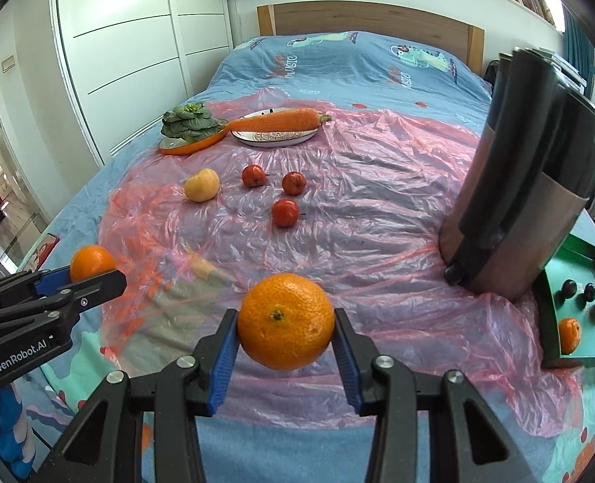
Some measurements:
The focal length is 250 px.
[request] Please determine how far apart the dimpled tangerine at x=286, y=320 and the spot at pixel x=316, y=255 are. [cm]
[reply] 16.6 cm or so.
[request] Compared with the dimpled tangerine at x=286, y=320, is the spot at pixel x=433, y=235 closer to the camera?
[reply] No
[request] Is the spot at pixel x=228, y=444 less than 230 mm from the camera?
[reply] Yes
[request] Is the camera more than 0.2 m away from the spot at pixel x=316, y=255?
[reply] Yes
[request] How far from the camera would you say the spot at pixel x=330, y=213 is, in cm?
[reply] 29.5 cm or so.
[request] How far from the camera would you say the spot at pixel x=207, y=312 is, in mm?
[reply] Close to 217 mm.
